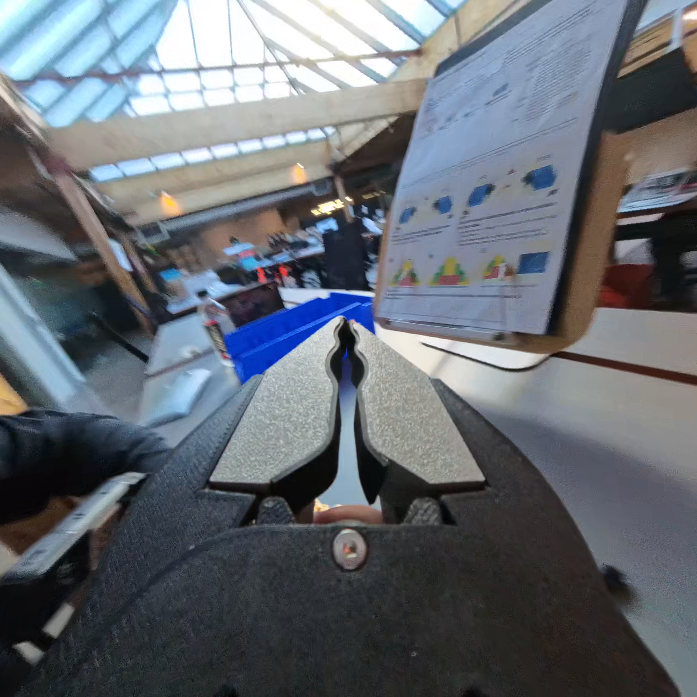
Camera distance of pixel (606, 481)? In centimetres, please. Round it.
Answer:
about 23 cm
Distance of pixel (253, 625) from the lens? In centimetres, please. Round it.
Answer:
about 4 cm
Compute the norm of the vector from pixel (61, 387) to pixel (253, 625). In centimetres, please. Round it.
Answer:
about 544 cm
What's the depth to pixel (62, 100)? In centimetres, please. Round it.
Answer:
about 393 cm
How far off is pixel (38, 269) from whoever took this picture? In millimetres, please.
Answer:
about 4760 mm
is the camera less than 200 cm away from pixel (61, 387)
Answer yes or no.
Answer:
no
